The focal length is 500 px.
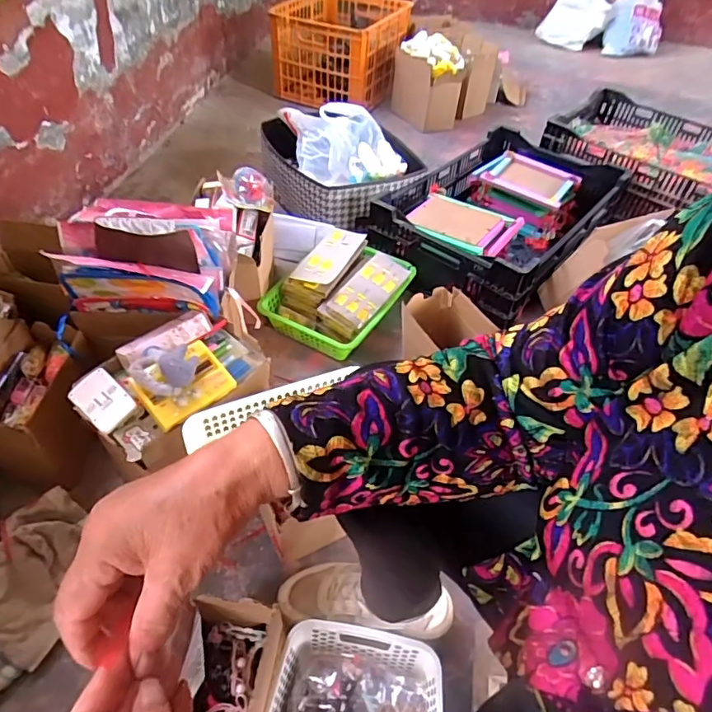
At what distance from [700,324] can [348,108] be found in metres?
1.33

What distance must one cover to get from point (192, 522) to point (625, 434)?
222mm

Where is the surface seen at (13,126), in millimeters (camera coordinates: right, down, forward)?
(-758, -508, 1110)

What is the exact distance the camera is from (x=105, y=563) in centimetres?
24.5

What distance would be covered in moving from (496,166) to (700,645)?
139.6 centimetres

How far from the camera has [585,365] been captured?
278mm

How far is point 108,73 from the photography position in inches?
55.85

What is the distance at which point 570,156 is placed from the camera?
141.0 cm

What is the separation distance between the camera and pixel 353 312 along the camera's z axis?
1.03 m

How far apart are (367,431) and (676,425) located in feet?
0.52

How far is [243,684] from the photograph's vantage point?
0.59 meters

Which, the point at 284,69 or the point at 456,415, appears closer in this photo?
the point at 456,415

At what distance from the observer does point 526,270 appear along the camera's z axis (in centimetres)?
99.4

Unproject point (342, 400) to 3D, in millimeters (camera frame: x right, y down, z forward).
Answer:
(-8, 27, 307)

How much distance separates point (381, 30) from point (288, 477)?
7.168ft

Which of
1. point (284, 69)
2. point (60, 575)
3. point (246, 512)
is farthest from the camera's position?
point (284, 69)

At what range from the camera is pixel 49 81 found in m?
1.20

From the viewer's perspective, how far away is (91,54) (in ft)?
4.41

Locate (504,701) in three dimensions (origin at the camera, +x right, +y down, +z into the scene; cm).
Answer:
(9.1, 21.1, 30.6)

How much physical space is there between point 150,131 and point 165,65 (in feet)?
0.84

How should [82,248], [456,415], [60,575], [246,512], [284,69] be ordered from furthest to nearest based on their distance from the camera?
[284,69] → [82,248] → [60,575] → [456,415] → [246,512]

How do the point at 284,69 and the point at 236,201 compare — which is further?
the point at 284,69
